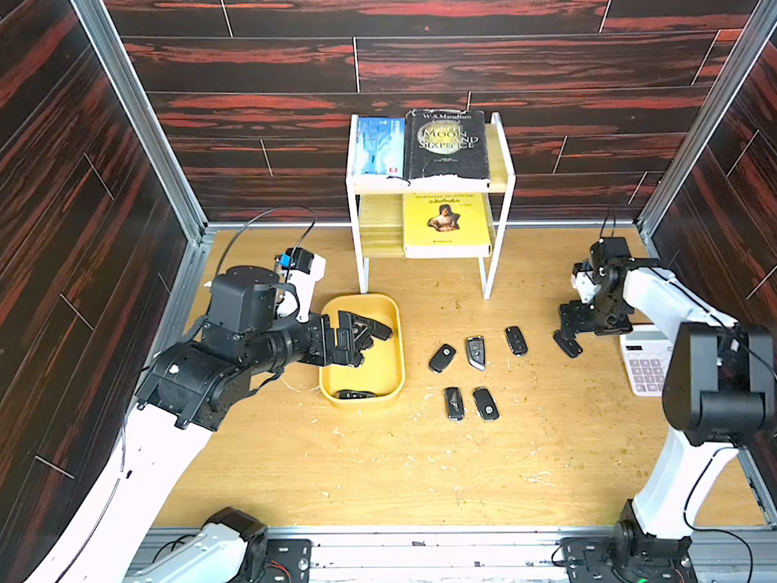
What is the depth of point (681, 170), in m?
1.097
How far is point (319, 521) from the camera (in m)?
0.806
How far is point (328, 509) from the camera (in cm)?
81.4
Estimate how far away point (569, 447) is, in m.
0.879
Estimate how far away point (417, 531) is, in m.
0.799
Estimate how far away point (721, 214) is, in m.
0.975
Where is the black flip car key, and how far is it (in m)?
(441, 358), 0.981 m
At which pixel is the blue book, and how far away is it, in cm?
(384, 157), 86.4 cm
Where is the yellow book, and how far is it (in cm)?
(437, 224), 96.7 cm
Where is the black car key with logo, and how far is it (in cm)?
(485, 403), 91.4 cm
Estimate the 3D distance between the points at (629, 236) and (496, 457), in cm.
71.5
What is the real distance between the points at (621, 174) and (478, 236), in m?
0.464
